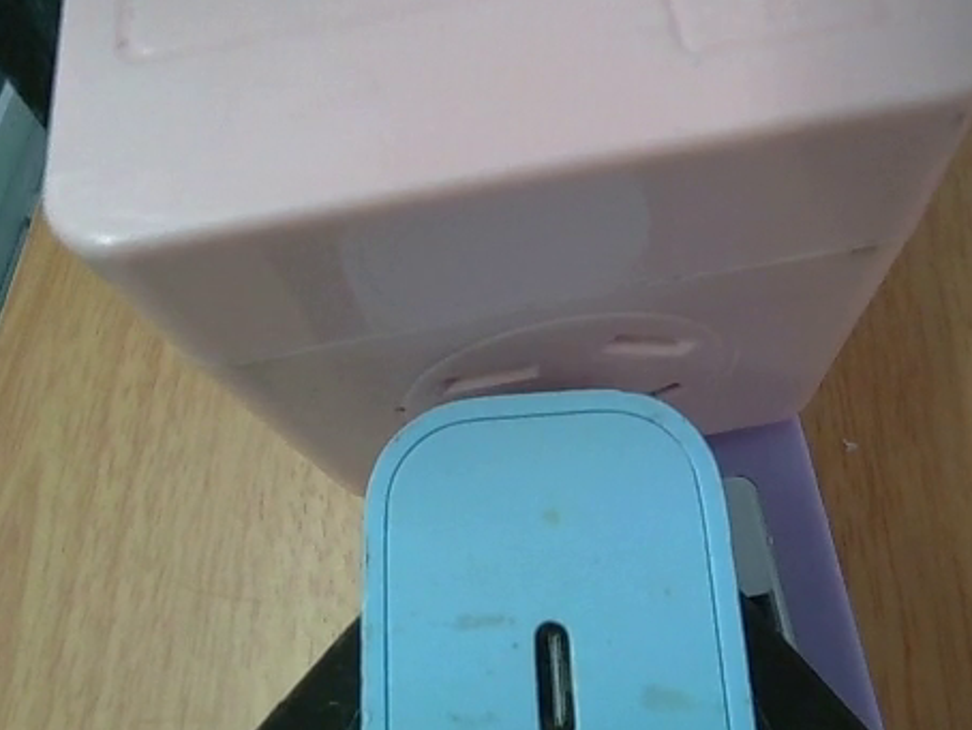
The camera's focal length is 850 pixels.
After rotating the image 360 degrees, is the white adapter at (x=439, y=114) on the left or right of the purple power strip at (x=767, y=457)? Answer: left
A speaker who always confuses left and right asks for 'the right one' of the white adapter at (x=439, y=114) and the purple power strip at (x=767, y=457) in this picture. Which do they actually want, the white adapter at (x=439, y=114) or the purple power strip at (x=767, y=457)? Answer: the white adapter
